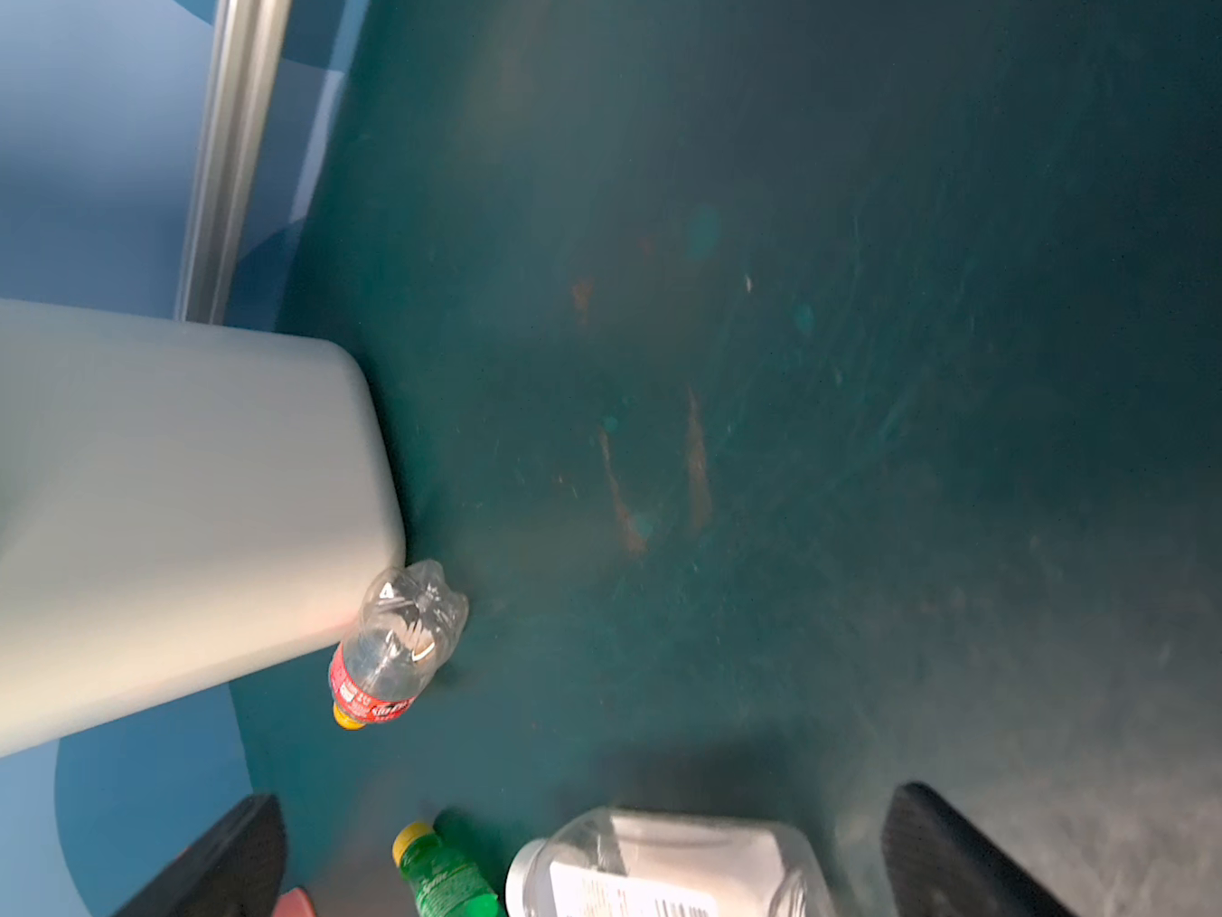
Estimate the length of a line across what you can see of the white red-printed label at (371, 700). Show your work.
Actual span ≈ 5.1 cm
Opposite edges: (329, 670), (395, 717)
Apparent span = √((395 - 329)² + (717 - 670)²) = 81 px
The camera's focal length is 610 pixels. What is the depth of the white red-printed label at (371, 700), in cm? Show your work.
Distance = focal length · actual span / apparent span = 610 · 5.1 / 81 = 38.4 cm
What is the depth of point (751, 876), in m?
0.208
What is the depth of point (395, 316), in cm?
41.2
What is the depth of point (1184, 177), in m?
0.138
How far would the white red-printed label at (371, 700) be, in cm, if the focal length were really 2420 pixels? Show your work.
Distance = focal length · actual span / apparent span = 2420 · 5.1 / 81 = 152.4 cm
